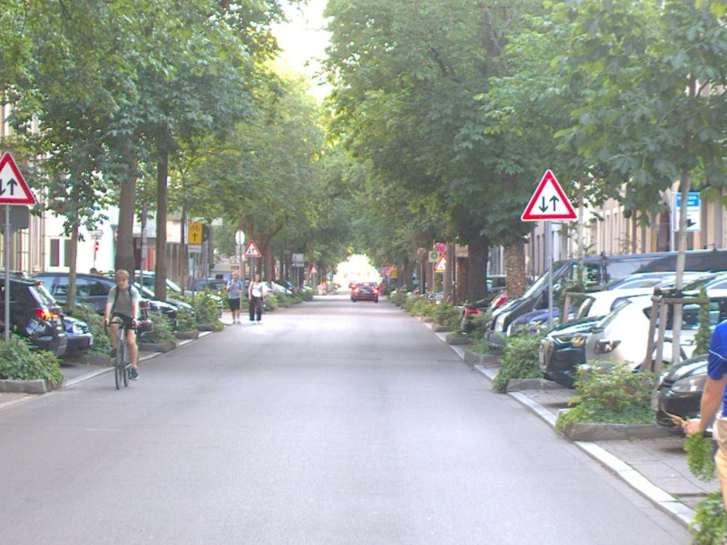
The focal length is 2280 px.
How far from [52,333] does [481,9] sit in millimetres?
13251

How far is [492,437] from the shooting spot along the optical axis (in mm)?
23659

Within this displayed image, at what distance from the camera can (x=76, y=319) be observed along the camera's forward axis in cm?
3590

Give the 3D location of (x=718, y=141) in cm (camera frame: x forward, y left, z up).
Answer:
(2339, -366, 134)

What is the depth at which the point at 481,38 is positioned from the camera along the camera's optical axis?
44.0 meters

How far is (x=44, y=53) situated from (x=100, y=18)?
1.00 m

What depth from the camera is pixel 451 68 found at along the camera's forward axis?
47761 mm

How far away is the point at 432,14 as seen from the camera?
44420 millimetres

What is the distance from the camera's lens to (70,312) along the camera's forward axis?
3579cm

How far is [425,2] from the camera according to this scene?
44.3m

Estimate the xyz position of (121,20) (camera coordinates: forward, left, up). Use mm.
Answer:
(30107, 3179, 3280)

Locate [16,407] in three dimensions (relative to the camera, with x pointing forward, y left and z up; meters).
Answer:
(27.70, 4.20, -1.62)

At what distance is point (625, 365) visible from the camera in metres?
24.3

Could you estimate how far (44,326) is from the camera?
117ft
